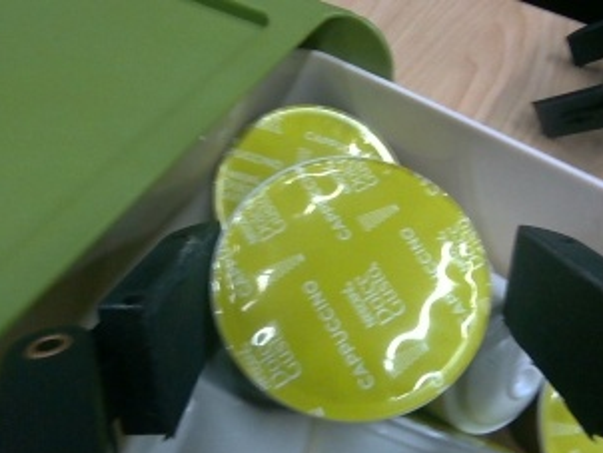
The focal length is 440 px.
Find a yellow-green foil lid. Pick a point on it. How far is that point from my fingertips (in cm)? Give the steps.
Where the fingertips would meet: pixel (362, 268), depth ≈ 11.4 cm
Yellow-green foil lid: pixel (350, 274), depth ≈ 8.3 cm
Ahead = object depth − fingertip depth = 8.3 − 11.4 = -3.1 cm
Right of the fingertips ≈ -0.5 cm
Down from the fingertips ≈ -0.1 cm
Distance = √(ahead² + right² + down²) = √((-3.1)² + (-0.5)² + (-0.1)²) = 3.1 cm
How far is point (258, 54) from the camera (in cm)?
10.0
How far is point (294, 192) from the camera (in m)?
0.09
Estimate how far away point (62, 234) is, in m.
0.07
